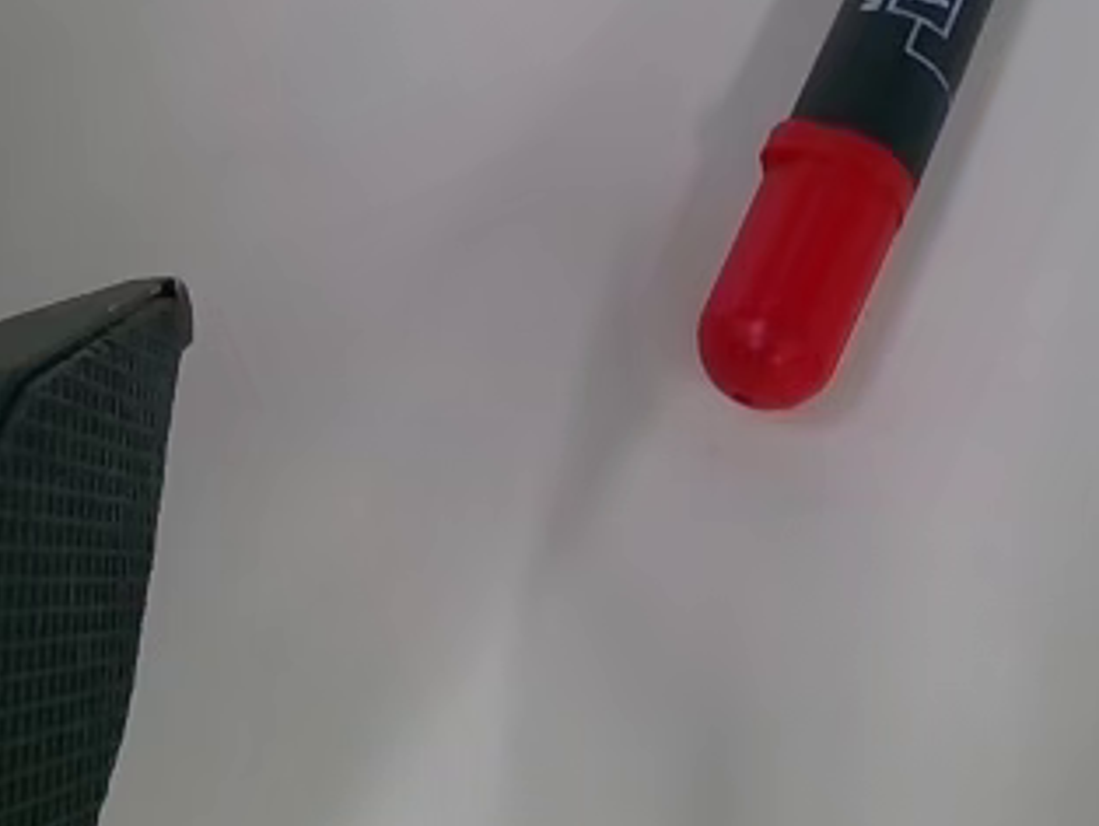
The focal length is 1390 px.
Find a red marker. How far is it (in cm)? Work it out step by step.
Pixel: (848, 155)
Endpoints: (837, 14), (963, 67)
Apparent size = √((963 − 837)² + (67 − 14)²) = 137 px
Actual size ≈ 1.8 cm
Distance from the camera = focal length × actual size / apparent size = 1390 × 1.8 / 137 = 18.3 cm
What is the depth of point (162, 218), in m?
0.171
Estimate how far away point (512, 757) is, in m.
0.143
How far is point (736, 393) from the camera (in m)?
0.162
